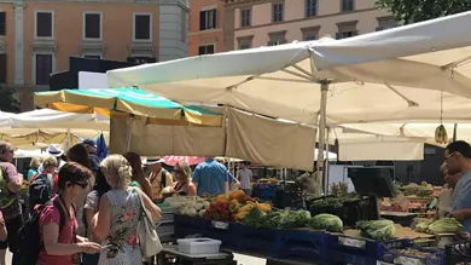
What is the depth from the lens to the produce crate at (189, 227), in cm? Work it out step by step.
Edges: (173, 223), (210, 223)
Real size across the view ~ 39.8 cm
Apparent size = 210 - 173 = 37 px
Focal length ~ 690 px
Depth = focal length * real size / apparent size = 690 * 39.8 / 37 = 742.2 cm
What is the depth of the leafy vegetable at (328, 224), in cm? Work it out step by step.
Edges: (309, 219), (344, 226)
Real size across the view ~ 29.5 cm
Apparent size = sqrt((344 - 309)**2 + (226 - 219)**2) = 36 px
Depth = focal length * real size / apparent size = 690 * 29.5 / 36 = 565.4 cm
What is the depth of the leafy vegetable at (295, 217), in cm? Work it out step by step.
Edges: (280, 218), (311, 218)
Real size across the view ~ 27.4 cm
Apparent size = 311 - 280 = 31 px
Depth = focal length * real size / apparent size = 690 * 27.4 / 31 = 609.9 cm
